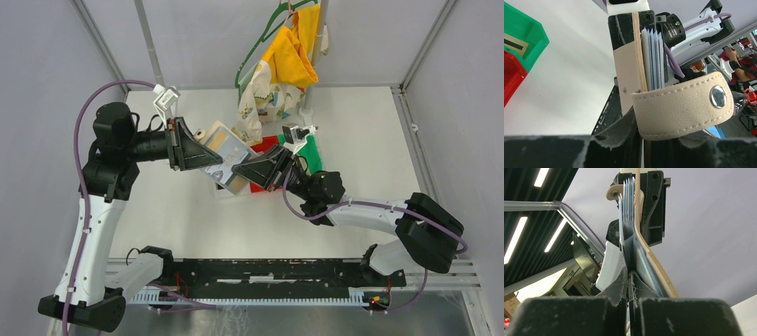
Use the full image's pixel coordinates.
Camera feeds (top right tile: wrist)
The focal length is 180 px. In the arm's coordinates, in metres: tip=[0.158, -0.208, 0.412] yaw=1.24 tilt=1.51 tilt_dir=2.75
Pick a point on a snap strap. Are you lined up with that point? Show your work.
Snap strap: at (684, 107)
Spot straight below the gripper: (532, 162)
Gap right in the picture ≈ -0.036 m (as if seen from straight overhead; perspective puts the point's pixel right of the landing spot)
Gap up in the picture ≈ -0.039 m (as if seen from straight overhead; perspective puts the point's pixel above the landing spot)
Picture right, in the arm's axes = (cos(yaw), sin(yaw)) = (cos(1.24), sin(1.24)) = (0.325, 0.946)
Picture up, in the arm's axes = (-sin(yaw), cos(yaw)) = (-0.946, 0.325)
Move = gap right × picture right + gap up × picture up = -0.036 × (0.325, 0.946) + (-0.039) × (-0.946, 0.325) = (0.025, -0.047) m
New position = tip + move = (0.158, -0.208) + (0.025, -0.047) = (0.183, -0.255) m
Length of the move = √(0.025² + (-0.047)²) = 0.053 m
Lined up (within 0.02 m)? 0.053 ≥ 0.02, so no
